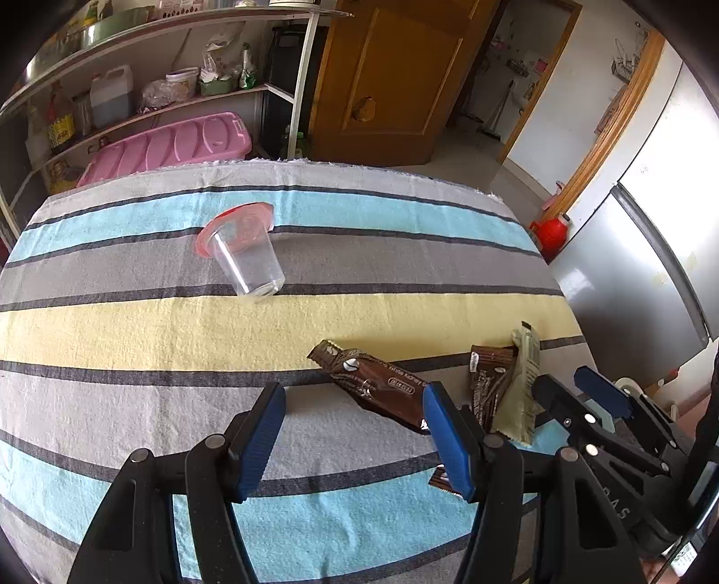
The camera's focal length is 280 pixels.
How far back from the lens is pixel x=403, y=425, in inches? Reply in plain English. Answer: It's roughly 4.9 inches from the lens.
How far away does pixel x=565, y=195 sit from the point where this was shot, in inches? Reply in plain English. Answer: 33.5 inches, roughly.
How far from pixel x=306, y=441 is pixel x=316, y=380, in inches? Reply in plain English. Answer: approx 1.2 inches
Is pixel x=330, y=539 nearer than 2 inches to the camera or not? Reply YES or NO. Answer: NO
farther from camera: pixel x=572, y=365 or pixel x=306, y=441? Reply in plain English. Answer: Pixel x=572, y=365 is the farther one.
